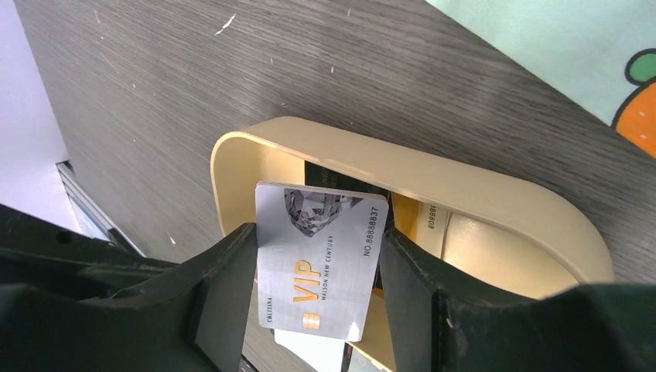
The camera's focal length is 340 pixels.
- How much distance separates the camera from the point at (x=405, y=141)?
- About 0.16 meters
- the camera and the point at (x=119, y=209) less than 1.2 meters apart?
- Yes
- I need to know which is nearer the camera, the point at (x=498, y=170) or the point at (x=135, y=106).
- The point at (x=498, y=170)
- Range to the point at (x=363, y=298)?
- About 0.16 meters
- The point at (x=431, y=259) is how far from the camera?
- About 0.10 meters
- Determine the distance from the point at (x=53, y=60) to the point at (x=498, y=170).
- About 0.53 meters
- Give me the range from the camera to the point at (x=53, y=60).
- About 0.42 meters
